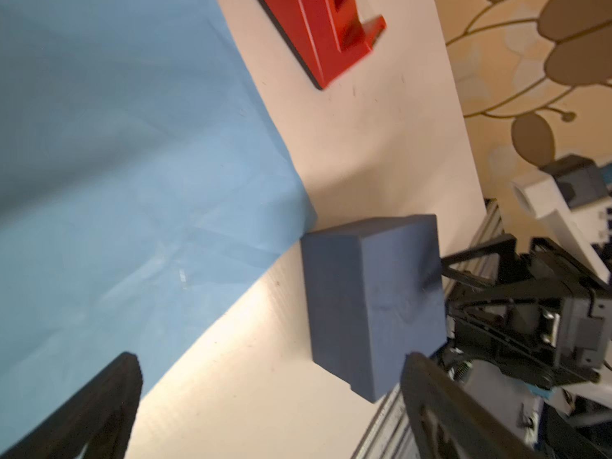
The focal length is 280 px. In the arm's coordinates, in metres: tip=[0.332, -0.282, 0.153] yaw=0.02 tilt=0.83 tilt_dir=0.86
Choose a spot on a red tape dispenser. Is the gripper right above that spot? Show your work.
Red tape dispenser: pixel (322, 20)
Going straight down, the gripper lands at: (164, 300)
Error right in the image ≈ 0.110 m
Error up in the image ≈ 0.222 m
Image right, in the arm's axes = (cos(yaw), sin(yaw)) = (cos(0.02), sin(0.02)) = (1.000, 0.020)
Image up, in the arm's axes = (-sin(yaw), cos(yaw)) = (-0.020, 1.000)
Move = error right × image right + error up × image up = 0.110 × (1.000, 0.020) + 0.222 × (-0.020, 1.000) = (0.106, 0.224) m
Goal = tip + move = (0.332, -0.282) + (0.106, 0.224) = (0.438, -0.058) m
Length of the move = √(0.106² + 0.224²) = 0.248 m
Lined up (within 0.02 m)? 0.248 ≥ 0.02, so no
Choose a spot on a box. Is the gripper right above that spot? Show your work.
Box: pixel (369, 307)
Going straight down, the gripper lands at: (164, 300)
Error right in the image ≈ 0.147 m
Error up in the image ≈ -0.012 m
Image right, in the arm's axes = (cos(yaw), sin(yaw)) = (cos(0.02), sin(0.02)) = (1.000, 0.020)
Image up, in the arm's axes = (-sin(yaw), cos(yaw)) = (-0.020, 1.000)
Move = error right × image right + error up × image up = 0.147 × (1.000, 0.020) + (-0.012) × (-0.020, 1.000) = (0.147, -0.009) m
Goal = tip + move = (0.332, -0.282) + (0.147, -0.009) = (0.479, -0.291) m
Length of the move = √(0.147² + (-0.009)²) = 0.147 m
Lined up (within 0.02 m)? 0.147 ≥ 0.02, so no
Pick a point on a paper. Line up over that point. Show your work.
Paper: pixel (48, 179)
Going straight down, the gripper lands at: (164, 300)
Error right in the image ≈ -0.072 m
Error up in the image ≈ 0.075 m
Image right, in the arm's axes = (cos(yaw), sin(yaw)) = (cos(0.02), sin(0.02)) = (1.000, 0.020)
Image up, in the arm's axes = (-sin(yaw), cos(yaw)) = (-0.020, 1.000)
Move = error right × image right + error up × image up = -0.072 × (1.000, 0.020) + 0.075 × (-0.020, 1.000) = (-0.073, 0.074) m
Goal = tip + move = (0.332, -0.282) + (-0.073, 0.074) = (0.259, -0.208) m
Length of the move = √((-0.073)² + 0.074²) = 0.104 m
Lined up already (within 0.02 m)? 0.104 ≥ 0.02, so no
